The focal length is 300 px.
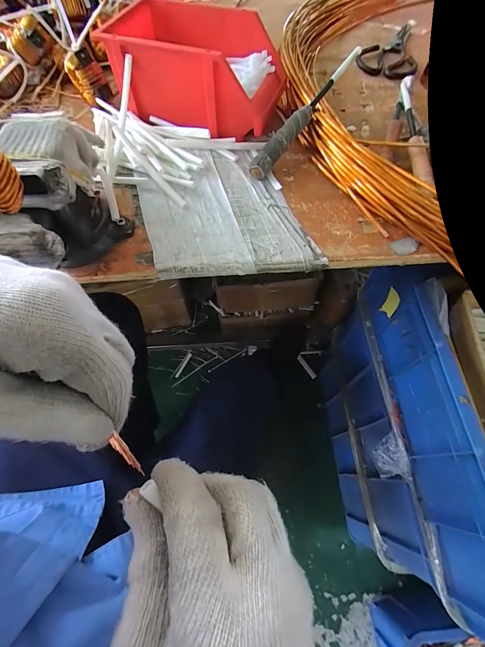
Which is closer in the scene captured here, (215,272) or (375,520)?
(215,272)

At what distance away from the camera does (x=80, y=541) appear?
320 mm

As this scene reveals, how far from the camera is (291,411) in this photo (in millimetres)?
1148

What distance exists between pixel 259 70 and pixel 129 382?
54.3cm

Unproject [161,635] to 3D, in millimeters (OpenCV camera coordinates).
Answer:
(-35, 137, 132)

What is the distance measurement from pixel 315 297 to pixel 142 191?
69.2 centimetres

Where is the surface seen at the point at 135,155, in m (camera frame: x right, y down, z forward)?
(-0.162, -0.254, 0.453)

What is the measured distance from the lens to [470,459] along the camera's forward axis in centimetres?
38.3

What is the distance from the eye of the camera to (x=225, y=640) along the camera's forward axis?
10.9 centimetres

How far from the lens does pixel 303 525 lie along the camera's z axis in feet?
3.116

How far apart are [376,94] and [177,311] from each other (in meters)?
0.847

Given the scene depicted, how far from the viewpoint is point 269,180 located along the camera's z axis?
1.469ft

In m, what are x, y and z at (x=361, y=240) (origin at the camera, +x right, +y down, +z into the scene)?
(0.160, -0.112, 0.402)

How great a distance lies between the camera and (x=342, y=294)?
884mm

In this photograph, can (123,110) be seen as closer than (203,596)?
No

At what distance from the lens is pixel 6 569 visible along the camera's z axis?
0.255 metres

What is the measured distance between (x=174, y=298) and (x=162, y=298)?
1.59 inches

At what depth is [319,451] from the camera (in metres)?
1.031

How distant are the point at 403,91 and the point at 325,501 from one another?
1.074 meters

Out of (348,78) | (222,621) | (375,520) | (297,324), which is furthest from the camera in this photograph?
(297,324)

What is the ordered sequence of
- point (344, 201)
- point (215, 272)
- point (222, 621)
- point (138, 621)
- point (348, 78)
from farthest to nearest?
1. point (348, 78)
2. point (344, 201)
3. point (215, 272)
4. point (138, 621)
5. point (222, 621)

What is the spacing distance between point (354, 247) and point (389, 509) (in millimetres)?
607

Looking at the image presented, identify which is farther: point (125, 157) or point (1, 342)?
point (125, 157)
